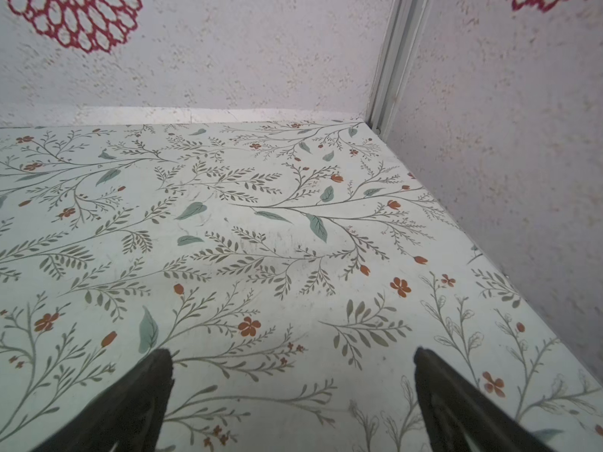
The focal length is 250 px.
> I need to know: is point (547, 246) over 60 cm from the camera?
Nope
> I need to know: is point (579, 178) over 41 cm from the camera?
Nope
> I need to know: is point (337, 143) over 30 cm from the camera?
Yep
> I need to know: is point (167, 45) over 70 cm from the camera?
Nope
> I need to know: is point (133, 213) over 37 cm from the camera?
Nope
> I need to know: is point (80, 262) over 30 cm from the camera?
Nope
